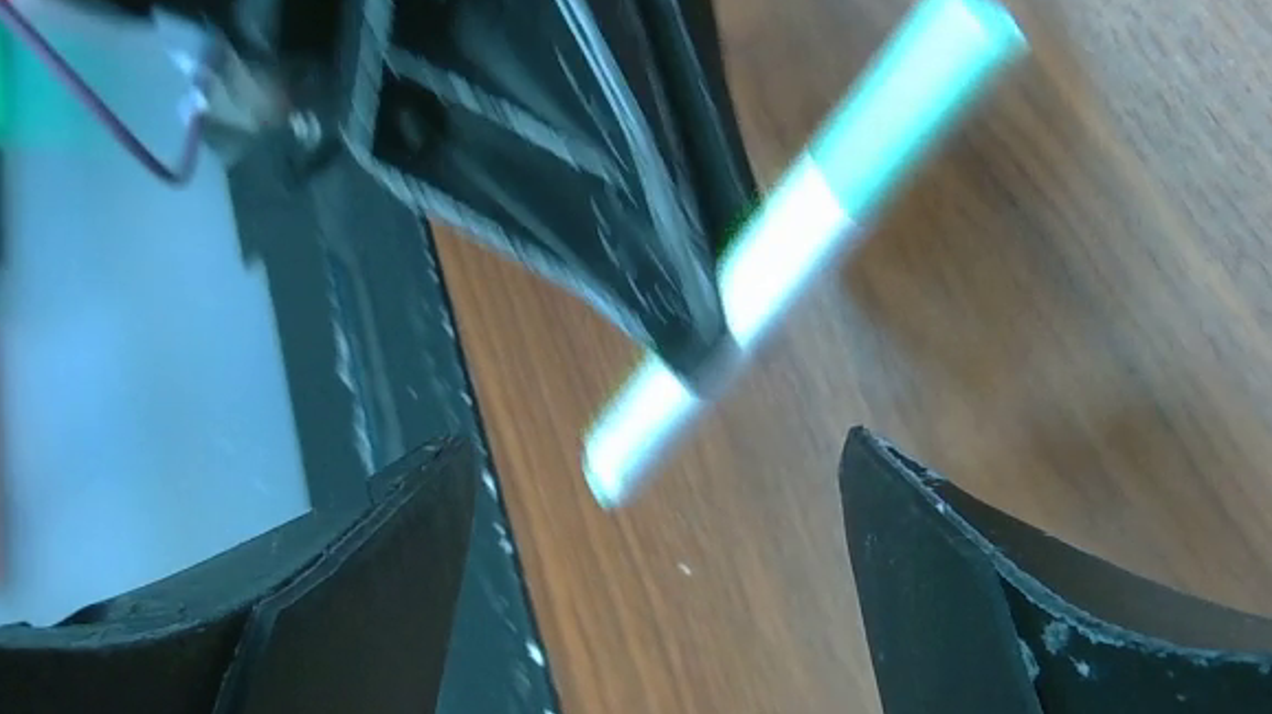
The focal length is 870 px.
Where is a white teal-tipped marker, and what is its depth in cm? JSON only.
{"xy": [956, 40], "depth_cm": 10.5}
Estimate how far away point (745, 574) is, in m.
0.271
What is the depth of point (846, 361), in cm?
25.8
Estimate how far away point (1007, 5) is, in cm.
24.0
